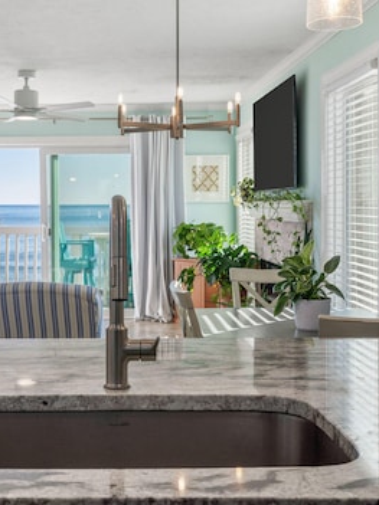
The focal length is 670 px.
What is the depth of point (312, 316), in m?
2.760
